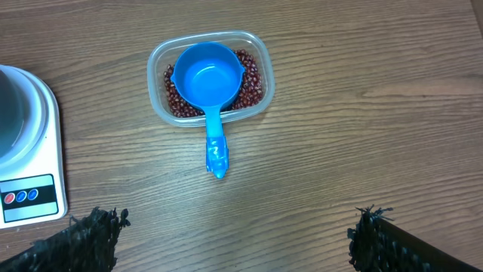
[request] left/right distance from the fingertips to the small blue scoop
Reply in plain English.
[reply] For the small blue scoop: 1.9 inches to the left.
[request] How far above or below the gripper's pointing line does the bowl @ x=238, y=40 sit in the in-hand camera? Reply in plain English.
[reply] It's 2.0 inches up.
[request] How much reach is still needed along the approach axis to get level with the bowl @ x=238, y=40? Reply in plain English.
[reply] The bowl @ x=238, y=40 is 11.3 inches ahead.
